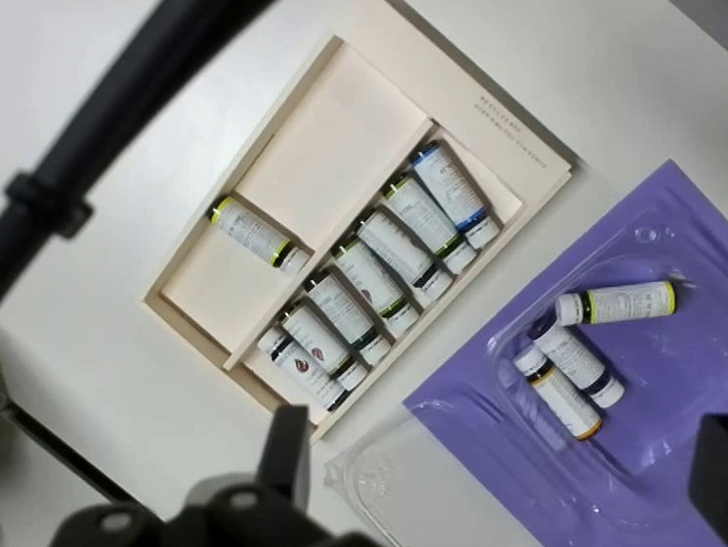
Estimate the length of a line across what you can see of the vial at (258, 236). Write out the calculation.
Physical size ≈ 7.9 cm
Opposite edges: (214, 205), (302, 267)
Size in the image = √((302 − 214)² + (267 − 205)²) = 108 px
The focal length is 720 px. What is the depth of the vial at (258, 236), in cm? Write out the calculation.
Depth = focal length × physical size / size in the image = 720 × 7.9 / 108 = 52.7 cm
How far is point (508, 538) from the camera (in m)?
0.585
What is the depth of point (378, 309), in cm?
53.1
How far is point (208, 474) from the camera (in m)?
0.622
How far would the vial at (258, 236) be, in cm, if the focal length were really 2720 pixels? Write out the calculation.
Depth = focal length × physical size / size in the image = 2720 × 7.9 / 108 = 199.0 cm
